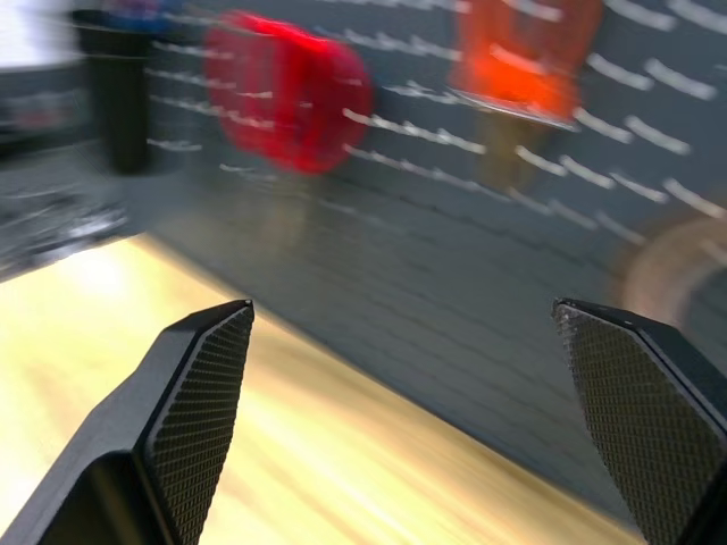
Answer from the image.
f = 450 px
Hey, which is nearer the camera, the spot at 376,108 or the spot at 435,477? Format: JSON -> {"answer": "spot at 376,108"}
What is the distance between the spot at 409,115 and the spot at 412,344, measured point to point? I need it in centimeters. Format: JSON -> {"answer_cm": 18.3}
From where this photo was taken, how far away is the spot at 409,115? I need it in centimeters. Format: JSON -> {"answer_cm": 26.6}
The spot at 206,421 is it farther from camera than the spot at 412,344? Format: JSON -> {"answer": false}
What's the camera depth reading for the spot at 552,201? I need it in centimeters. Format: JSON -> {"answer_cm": 24.0}
